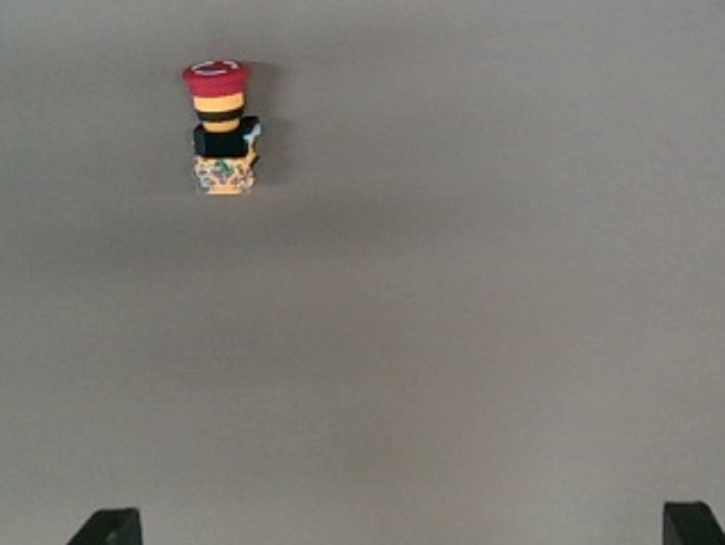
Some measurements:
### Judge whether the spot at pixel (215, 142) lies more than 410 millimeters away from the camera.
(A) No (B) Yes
(B) Yes

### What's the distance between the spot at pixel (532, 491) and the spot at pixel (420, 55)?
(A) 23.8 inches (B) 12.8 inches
(B) 12.8 inches

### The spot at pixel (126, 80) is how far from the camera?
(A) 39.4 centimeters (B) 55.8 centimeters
(B) 55.8 centimeters

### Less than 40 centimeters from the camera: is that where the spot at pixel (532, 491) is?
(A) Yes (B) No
(B) No

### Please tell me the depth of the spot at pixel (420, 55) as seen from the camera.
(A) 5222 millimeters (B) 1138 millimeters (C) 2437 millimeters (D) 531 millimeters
(D) 531 millimeters

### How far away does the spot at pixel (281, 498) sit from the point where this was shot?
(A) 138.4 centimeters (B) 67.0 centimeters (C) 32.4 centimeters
(B) 67.0 centimeters

